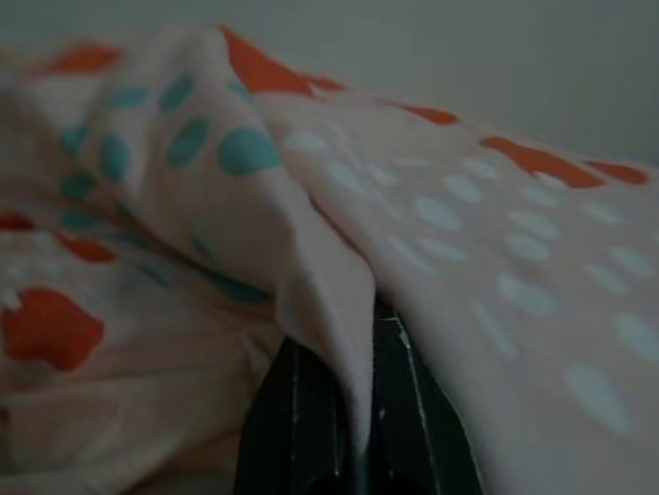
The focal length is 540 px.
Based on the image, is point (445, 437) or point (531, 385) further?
point (531, 385)

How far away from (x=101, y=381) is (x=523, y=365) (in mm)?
85

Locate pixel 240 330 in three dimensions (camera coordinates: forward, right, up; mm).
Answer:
(109, -18, -17)

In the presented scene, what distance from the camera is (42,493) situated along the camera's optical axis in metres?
0.092

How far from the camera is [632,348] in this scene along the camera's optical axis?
0.390ft

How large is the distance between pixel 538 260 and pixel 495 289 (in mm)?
24

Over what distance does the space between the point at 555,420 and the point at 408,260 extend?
1.49 inches

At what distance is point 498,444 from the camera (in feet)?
0.254

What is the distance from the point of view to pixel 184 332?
11.3 centimetres

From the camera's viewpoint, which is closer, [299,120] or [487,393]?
[487,393]

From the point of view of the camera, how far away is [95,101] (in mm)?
163

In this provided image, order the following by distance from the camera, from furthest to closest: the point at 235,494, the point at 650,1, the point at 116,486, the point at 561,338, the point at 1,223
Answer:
the point at 650,1 > the point at 1,223 > the point at 561,338 > the point at 116,486 > the point at 235,494

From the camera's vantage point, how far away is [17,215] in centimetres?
16.2

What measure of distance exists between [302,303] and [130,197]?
71mm

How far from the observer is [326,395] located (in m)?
0.074

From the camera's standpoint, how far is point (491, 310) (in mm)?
117

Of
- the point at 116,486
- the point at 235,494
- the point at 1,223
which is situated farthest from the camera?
the point at 1,223

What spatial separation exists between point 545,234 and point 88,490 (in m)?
0.130

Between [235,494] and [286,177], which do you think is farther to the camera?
[286,177]

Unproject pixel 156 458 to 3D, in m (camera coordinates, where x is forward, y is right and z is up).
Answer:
(0.090, -0.030, -0.036)

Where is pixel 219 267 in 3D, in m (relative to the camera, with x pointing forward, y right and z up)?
(0.114, -0.024, -0.004)

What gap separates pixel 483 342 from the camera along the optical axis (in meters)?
0.096
